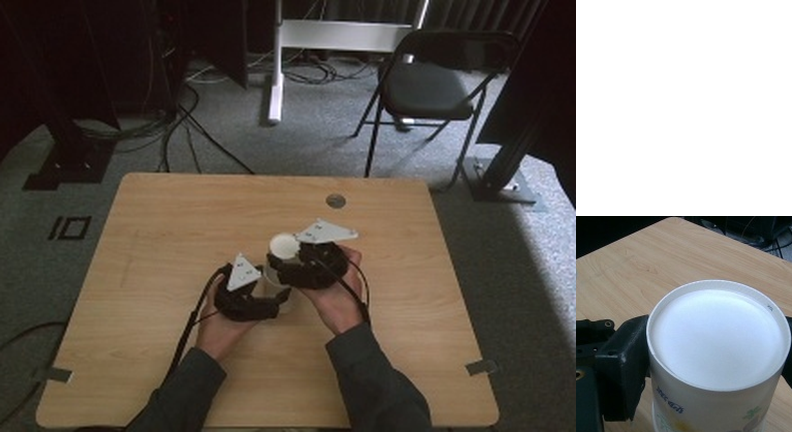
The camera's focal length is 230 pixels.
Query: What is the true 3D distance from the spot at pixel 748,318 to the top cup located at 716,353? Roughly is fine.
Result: 2 centimetres.
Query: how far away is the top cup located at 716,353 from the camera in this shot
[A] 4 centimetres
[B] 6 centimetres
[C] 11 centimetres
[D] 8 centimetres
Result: [D] 8 centimetres
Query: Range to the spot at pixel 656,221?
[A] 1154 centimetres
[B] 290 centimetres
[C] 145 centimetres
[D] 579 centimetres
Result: [C] 145 centimetres
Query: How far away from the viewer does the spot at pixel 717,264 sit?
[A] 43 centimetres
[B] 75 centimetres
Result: [A] 43 centimetres
